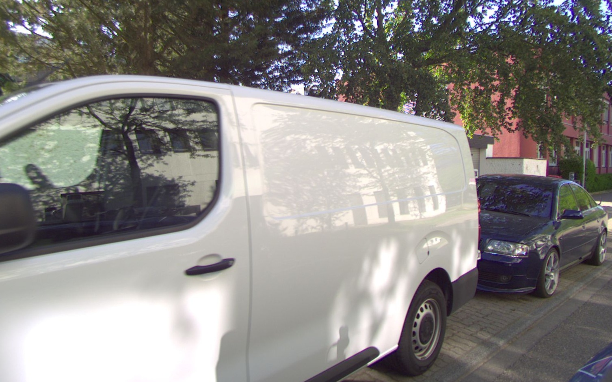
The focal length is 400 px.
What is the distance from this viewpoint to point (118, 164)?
4.97ft

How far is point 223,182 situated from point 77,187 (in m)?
0.58

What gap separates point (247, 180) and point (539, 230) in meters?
4.55

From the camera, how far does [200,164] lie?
1687 mm

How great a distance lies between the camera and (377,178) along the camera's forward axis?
2614mm

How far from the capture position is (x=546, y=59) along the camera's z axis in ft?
26.5

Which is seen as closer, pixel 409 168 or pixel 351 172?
pixel 351 172

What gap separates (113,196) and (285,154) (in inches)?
34.5

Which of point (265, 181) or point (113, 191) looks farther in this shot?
point (265, 181)

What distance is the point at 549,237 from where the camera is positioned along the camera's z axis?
5092 mm

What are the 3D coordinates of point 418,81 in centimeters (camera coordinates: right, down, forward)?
(205, -194, 752)

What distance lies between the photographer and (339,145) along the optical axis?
7.47 ft

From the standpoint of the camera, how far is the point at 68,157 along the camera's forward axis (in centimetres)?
147

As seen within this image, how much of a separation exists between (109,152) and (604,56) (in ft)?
26.4

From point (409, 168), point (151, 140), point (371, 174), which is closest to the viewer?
point (151, 140)

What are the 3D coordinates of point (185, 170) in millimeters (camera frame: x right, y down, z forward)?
(-475, -80, 1555)

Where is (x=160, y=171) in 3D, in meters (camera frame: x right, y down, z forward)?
(-0.59, -0.08, 1.58)

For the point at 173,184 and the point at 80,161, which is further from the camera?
the point at 173,184

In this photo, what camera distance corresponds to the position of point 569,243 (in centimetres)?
566

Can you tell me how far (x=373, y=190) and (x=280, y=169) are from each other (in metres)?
0.94

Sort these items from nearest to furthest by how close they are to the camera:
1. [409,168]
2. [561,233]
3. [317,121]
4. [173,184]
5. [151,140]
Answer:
1. [151,140]
2. [173,184]
3. [317,121]
4. [409,168]
5. [561,233]

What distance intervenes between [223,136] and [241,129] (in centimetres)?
12

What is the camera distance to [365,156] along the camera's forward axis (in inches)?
101
